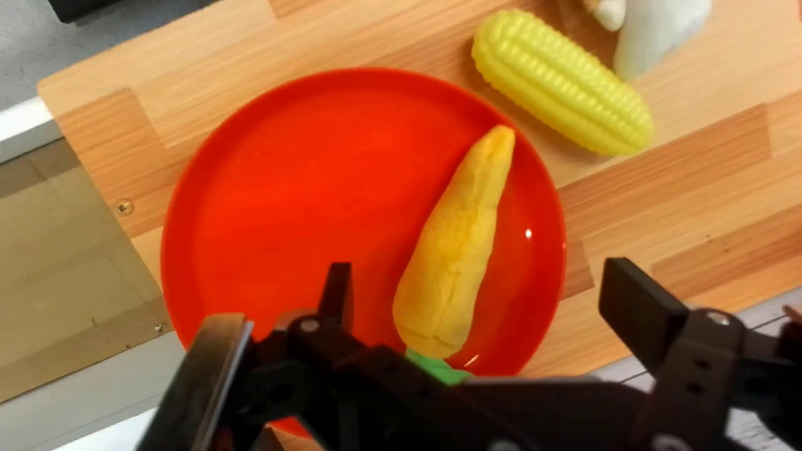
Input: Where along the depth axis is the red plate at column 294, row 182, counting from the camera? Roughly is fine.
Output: 22 cm.
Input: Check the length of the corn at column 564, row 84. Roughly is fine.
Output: Around 9 cm, longest side.
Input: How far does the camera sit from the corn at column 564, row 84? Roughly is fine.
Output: 19 cm, roughly.
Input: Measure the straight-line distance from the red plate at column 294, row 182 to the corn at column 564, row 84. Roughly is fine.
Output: Around 13 cm.
